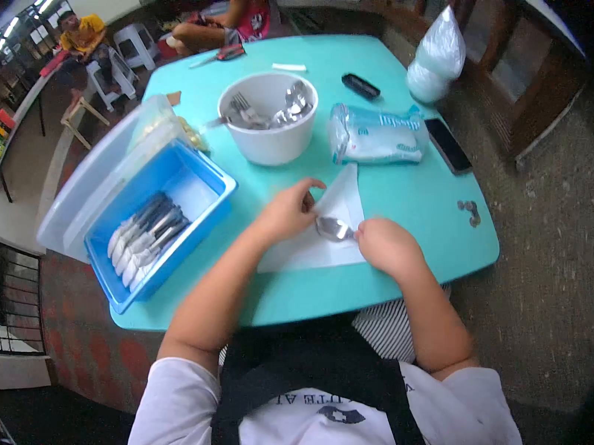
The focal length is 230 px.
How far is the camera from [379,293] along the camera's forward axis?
1.192ft

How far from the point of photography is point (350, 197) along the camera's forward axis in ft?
1.379

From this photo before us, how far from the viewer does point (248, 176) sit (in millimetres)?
454

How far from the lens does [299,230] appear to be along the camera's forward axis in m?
0.334

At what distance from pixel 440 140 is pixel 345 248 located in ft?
1.252

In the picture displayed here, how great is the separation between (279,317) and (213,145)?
1.283ft

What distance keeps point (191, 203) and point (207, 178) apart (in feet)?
0.202

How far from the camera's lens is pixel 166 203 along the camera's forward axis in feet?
1.356

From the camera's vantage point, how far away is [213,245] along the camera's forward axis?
420mm

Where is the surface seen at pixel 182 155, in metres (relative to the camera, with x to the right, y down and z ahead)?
(-0.234, -0.141, 0.417)

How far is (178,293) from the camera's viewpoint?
15.10 inches

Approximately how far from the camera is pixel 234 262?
298mm

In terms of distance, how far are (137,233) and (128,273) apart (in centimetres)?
9.7

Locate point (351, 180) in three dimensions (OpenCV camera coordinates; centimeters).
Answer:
(10.5, -8.1, 42.6)

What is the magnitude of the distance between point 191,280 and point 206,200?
0.164 metres

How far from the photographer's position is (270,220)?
32.3cm

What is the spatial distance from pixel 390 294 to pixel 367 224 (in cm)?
14.4

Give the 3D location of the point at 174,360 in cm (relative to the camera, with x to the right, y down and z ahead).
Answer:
(-15.3, 17.7, 22.1)
